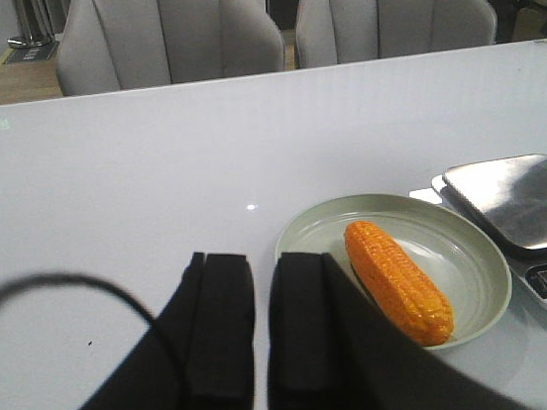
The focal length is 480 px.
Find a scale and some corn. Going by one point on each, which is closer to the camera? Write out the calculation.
Scale: at (520, 197), depth ≈ 47.7 cm
Corn: at (403, 291), depth ≈ 37.5 cm
Depths: 37.5 < 47.7
Closer: corn
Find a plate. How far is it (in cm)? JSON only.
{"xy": [452, 250], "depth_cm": 45.9}
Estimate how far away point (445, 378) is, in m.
0.07
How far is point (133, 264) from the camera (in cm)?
48.3
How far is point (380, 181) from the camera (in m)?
0.58
